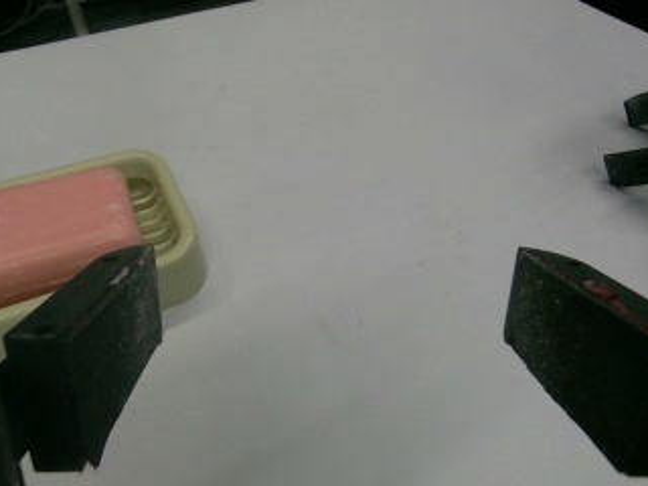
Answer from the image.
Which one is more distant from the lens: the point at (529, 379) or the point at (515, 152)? the point at (515, 152)
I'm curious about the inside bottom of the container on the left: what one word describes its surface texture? Ridged
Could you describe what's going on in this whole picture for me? A camera looks down at a mostly bare, pale tabletop, with two dark gripper fingers reaching in from the lower left and lower right. On the left, a pink bar sits in a cream-coloured dish that is partly cut off by the edge of the photo. Two dark pieces of something also poke in from the right edge.
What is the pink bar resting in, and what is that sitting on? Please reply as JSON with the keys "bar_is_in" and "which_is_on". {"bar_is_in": "cream soap dish", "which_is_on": "white table"}
